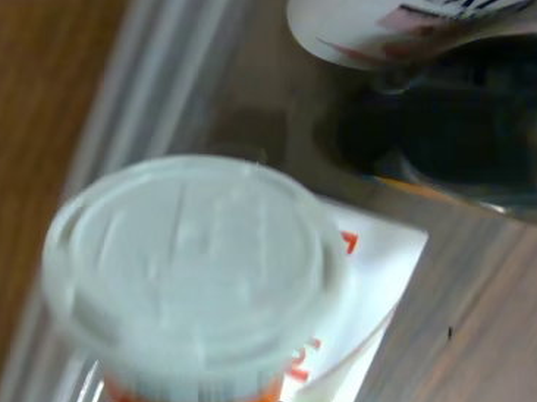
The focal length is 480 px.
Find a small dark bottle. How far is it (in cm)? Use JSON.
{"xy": [518, 126], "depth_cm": 8.3}
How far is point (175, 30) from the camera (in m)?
0.152
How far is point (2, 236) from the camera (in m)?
0.174
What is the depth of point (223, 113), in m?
0.159
